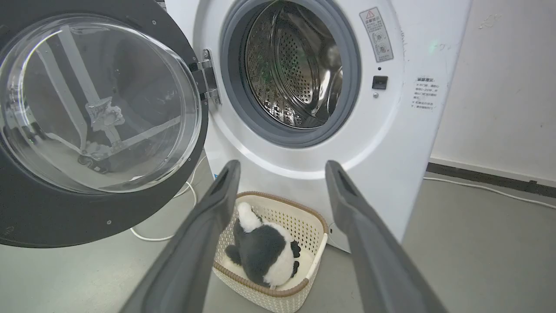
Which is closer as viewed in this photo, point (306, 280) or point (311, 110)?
point (306, 280)

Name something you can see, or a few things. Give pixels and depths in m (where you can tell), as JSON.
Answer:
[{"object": "steel drum", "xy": [295, 74], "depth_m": 0.768}, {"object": "big white front-loading washing machine", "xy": [391, 143], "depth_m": 0.370}, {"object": "bulging clear glass window", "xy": [110, 136]}]

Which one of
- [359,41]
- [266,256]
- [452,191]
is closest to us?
[359,41]

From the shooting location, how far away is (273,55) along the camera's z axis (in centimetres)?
65.7

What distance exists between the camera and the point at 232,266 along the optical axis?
1.926 feet

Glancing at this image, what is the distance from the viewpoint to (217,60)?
52.6cm

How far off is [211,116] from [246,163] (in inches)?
6.72

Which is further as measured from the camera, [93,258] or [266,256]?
[93,258]

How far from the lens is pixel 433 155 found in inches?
32.67

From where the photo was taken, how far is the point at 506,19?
552mm

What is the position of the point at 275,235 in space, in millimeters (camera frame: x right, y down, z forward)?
(-1, 206, 533)

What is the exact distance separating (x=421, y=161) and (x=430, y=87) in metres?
0.124

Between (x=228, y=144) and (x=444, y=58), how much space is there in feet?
1.702

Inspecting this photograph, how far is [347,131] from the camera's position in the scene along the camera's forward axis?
0.425 m

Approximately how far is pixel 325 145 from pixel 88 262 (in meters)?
0.826

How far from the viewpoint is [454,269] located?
0.535 m

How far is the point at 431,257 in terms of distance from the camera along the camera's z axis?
57.0 centimetres

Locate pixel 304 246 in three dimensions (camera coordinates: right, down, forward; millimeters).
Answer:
(81, 266, 607)
